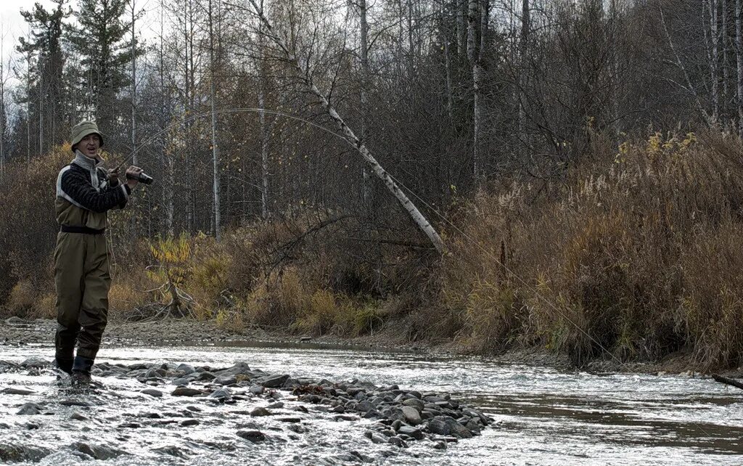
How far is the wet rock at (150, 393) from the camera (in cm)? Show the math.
Edges: (141, 390), (162, 396)
Real size ≈ 15.5 cm
Size in pixels = √((162 − 141)² + (396 − 390)²) = 22 px
Focal length ≈ 2000 px
Distance from the camera = focal length × real size / size in pixels = 2000 × 15.5 / 22 = 1409.1 cm
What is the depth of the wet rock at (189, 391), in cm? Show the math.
Edges: (172, 391), (204, 392)
Real size ≈ 23.2 cm
Size in pixels = √((204 − 172)² + (392 − 391)²) = 32 px
Distance from the camera = focal length × real size / size in pixels = 2000 × 23.2 / 32 = 1450.0 cm
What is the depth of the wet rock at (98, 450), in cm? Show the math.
Edges: (70, 447), (126, 454)
Real size ≈ 28.8 cm
Size in pixels = √((126 − 70)² + (454 − 447)²) = 56 px
Distance from the camera = focal length × real size / size in pixels = 2000 × 28.8 / 56 = 1028.6 cm
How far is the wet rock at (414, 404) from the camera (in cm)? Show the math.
Edges: (404, 400), (424, 408)
Real size ≈ 14.8 cm
Size in pixels = √((424 − 404)² + (408 − 400)²) = 22 px
Distance from the camera = focal length × real size / size in pixels = 2000 × 14.8 / 22 = 1345.5 cm
